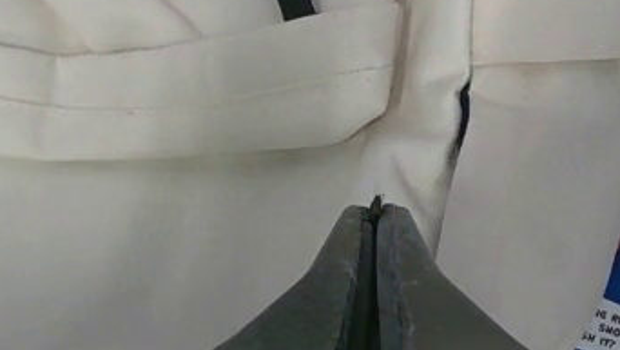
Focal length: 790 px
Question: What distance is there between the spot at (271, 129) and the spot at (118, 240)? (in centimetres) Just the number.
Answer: 6.6

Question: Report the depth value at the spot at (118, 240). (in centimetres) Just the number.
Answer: 27.0

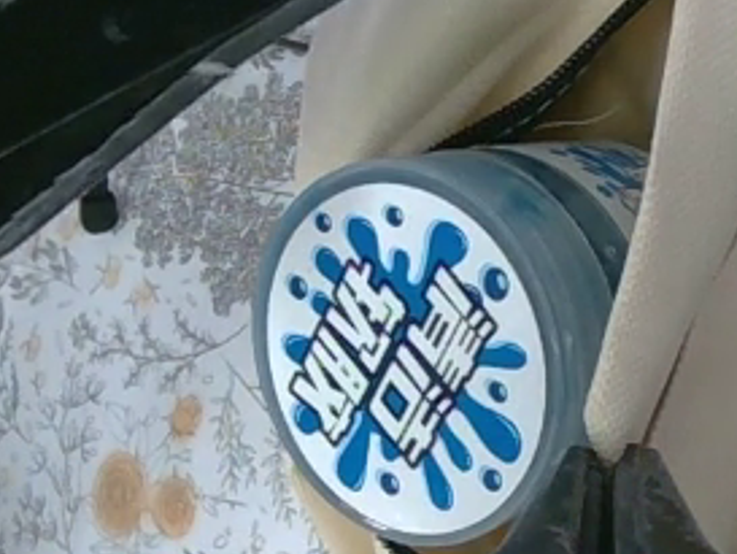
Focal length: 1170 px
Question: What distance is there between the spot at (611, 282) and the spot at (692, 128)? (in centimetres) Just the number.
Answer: 3.8

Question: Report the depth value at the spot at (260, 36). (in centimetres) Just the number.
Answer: 16.0

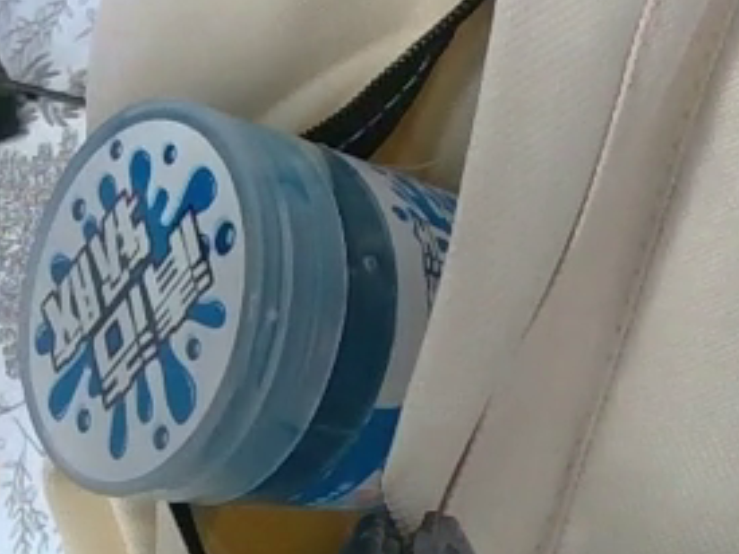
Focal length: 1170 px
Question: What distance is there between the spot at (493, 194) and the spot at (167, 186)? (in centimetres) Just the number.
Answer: 5.8

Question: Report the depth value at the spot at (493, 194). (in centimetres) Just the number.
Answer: 15.6

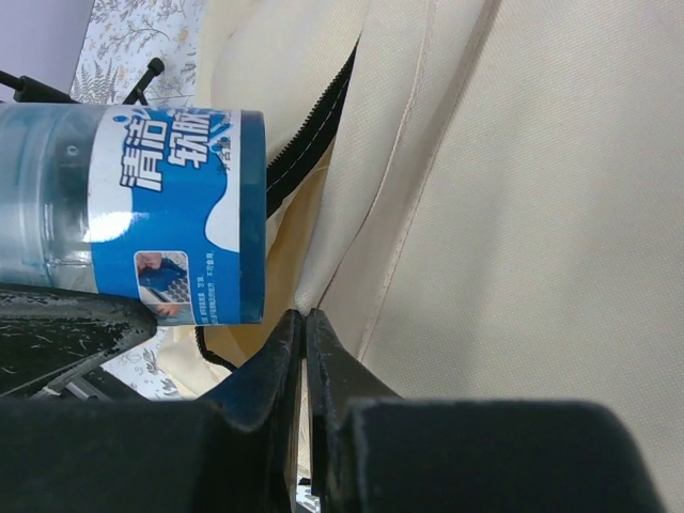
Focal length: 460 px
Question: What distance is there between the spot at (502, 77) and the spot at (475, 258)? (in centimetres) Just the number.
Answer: 6.6

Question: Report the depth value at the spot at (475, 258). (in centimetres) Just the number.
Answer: 17.4

